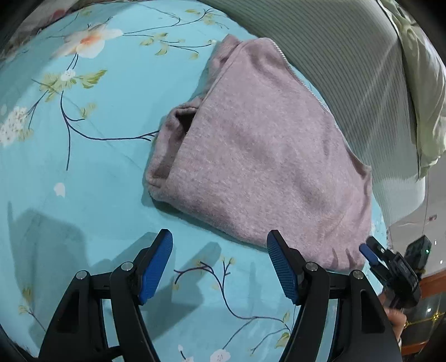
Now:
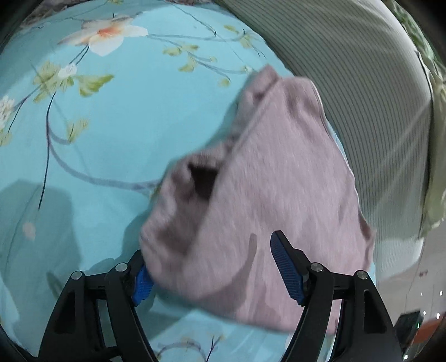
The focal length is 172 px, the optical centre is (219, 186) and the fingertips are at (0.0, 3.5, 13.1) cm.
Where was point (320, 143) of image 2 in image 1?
[290, 89]
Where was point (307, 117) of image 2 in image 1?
[272, 69]
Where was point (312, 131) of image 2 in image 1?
[280, 80]
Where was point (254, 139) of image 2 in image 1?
[220, 88]
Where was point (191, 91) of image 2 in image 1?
[168, 67]
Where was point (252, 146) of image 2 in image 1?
[219, 93]
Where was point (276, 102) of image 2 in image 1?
[239, 61]
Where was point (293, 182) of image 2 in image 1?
[265, 118]
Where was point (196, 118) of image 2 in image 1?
[176, 85]
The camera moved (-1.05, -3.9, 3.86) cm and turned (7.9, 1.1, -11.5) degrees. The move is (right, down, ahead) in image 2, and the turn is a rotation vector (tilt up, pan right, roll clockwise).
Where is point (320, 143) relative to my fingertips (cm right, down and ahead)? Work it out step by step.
In image 1: (290, 89)
Lens distortion: significant, but it mostly cancels in the depth
Corrected for the turn = (290, 89) rotated by (-7.9, -1.1, 11.5) degrees = (297, 133)
Disparity in x = 297 - 320 = -23 px
Pixels from centre = 297 - 219 = 78 px
Depth = (focal length × move right - pixels from centre × move ahead) / disparity = (172 × (-1.05) - 78 × 3.86) / (-23) = (-180.6 - 301.08) / (-23) = -481.68 / (-23) = 20.9 cm
Right of the camera ≈ 14.4 cm
Down from the camera ≈ -6.2 cm
Offset = (right, down, depth) - fingertips = (14.4, -6.2, 20.9) - (0.0, 3.5, 13.1) = (14.4, -9.7, 7.8) cm
Would the fingertips close on that exact spot? no
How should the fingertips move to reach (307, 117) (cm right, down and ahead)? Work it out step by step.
In image 1: (272, 69)
Lens distortion: too large to triangulate
Estimated depth ≈ 19.9 cm
Right of the camera ≈ 12.0 cm
Down from the camera ≈ -9.4 cm
Offset = (right, down, depth) - fingertips = (12.0, -9.4, 19.9) - (0.0, 3.5, 13.1) = (12.0, -12.9, 6.8) cm
Would the fingertips close on that exact spot? no
